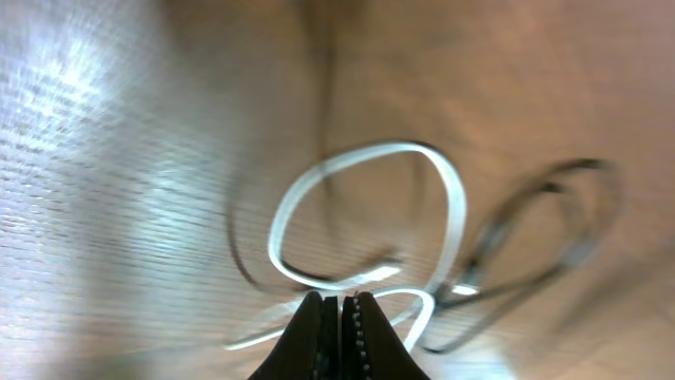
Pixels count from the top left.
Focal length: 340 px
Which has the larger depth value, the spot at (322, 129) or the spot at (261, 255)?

The spot at (261, 255)

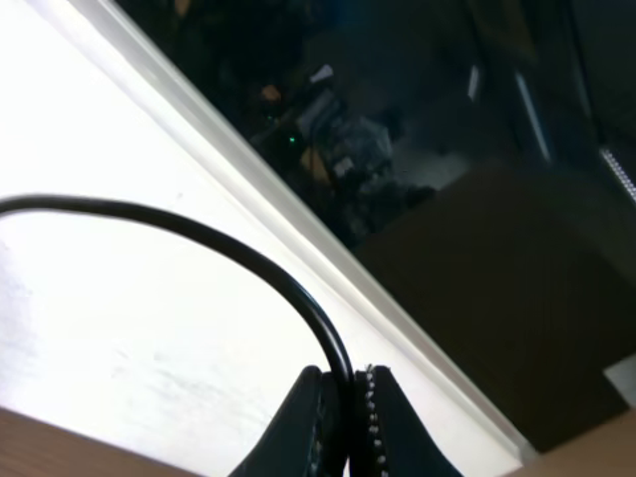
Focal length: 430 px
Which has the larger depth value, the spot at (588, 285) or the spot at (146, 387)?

The spot at (588, 285)

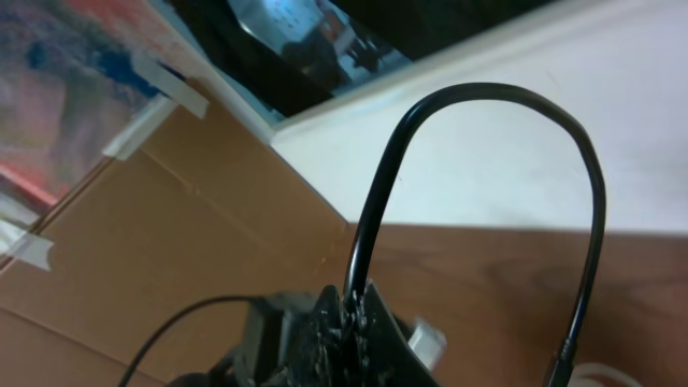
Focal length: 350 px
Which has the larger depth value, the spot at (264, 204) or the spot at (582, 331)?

The spot at (264, 204)

